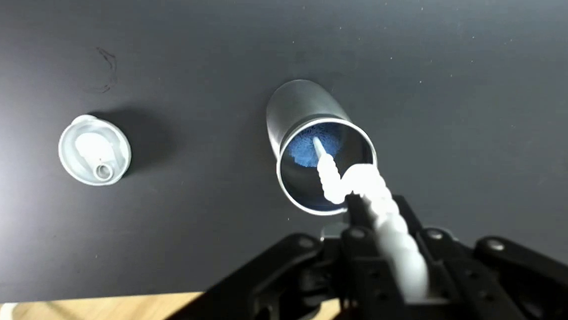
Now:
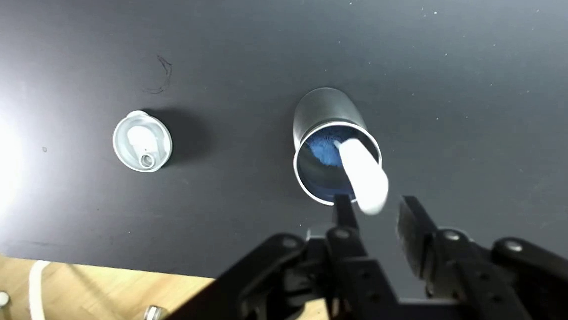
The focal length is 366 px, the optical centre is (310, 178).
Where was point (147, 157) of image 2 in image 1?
[103, 168]
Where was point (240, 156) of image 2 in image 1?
[211, 153]
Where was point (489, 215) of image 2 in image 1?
[486, 180]
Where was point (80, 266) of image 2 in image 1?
[53, 301]
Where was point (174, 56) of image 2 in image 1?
[117, 46]
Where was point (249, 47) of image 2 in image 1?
[203, 26]
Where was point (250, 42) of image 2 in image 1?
[204, 20]
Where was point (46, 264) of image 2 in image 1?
[14, 305]
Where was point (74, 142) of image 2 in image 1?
[14, 162]
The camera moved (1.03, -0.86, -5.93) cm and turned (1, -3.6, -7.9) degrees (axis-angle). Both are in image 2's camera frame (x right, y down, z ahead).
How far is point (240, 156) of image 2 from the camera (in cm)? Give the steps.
In image 1: (211, 153)
Lens distortion: small
Corrected for the turn = (211, 153) rotated by (-1, 3.6, 7.9) degrees = (239, 148)
Shift in y = 148 − 156 = -8 px, too small to triangulate
Depth ≈ 59.5 cm
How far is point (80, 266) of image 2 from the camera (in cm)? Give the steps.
In image 1: (53, 301)
Lens distortion: small
Corrected for the turn = (53, 301) rotated by (-1, 3.6, 7.9) degrees = (71, 269)
Shift in x = 71 − 80 = -9 px, too small to triangulate
Depth ≈ 154.3 cm
